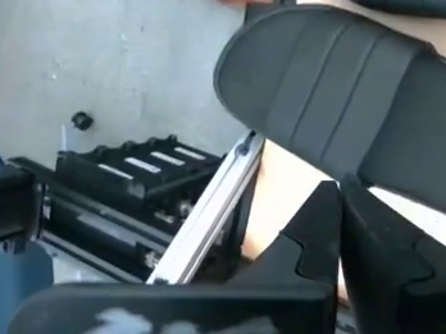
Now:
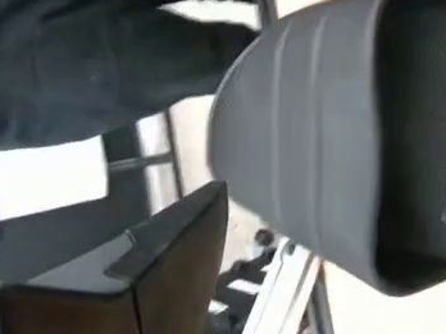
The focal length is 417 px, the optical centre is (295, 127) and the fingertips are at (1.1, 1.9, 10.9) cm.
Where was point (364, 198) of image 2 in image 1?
[364, 144]
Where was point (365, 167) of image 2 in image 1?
[373, 129]
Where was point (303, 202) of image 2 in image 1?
[319, 136]
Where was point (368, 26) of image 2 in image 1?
[407, 61]
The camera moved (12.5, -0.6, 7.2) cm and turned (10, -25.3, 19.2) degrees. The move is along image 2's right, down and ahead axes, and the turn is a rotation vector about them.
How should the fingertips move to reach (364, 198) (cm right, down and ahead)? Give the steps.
Match in image 1: (364, 144)
Lens distortion: small
Without the rotation = (364, 144) rotated by (-10, 25.3, -19.2) degrees = (600, 164)
Parallax in x = 600 - 364 = 236 px
Pixels from centre = 600 - 295 = 305 px
Depth = (focal length * move right - pixels from centre * move ahead) / parallax = (417 * 12.5 - 305 * 7.2) / 236 = (5212.5 - 2196) / 236 = 3016.5 / 236 = 12.8 cm
Right of the camera = (x - centre x) * depth / focal length = (364 - 295) * 12.8 / 417 = 2.1 cm
Down from the camera = (y - centre y) * depth / focal length = (198 - 127) * 12.8 / 417 = 2.2 cm
Offset = (right, down, depth) - fingertips = (2.1, 2.2, 12.8) - (1.1, 1.9, 10.9) = (1.0, 0.3, 1.9) cm
Between the fingers? no
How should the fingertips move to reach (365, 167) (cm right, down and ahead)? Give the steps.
Match in image 1: (373, 129)
Lens distortion: small
Without the rotation = (373, 129) rotated by (-10, 25.3, -19.2) degrees = (604, 143)
Parallax in x = 604 - 365 = 239 px
Pixels from centre = 604 - 295 = 309 px
Depth = (focal length * move right - pixels from centre * move ahead) / parallax = (417 * 12.5 - 309 * 7.2) / 239 = (5212.5 - 2224.8) / 239 = 2987.7 / 239 = 12.5 cm
Right of the camera = (x - centre x) * depth / focal length = (365 - 295) * 12.5 / 417 = 2.1 cm
Down from the camera = (y - centre y) * depth / focal length = (167 - 127) * 12.5 / 417 = 1.2 cm
Offset = (right, down, depth) - fingertips = (2.1, 1.2, 12.5) - (1.1, 1.9, 10.9) = (1.0, -0.7, 1.6) cm
Between the fingers? no
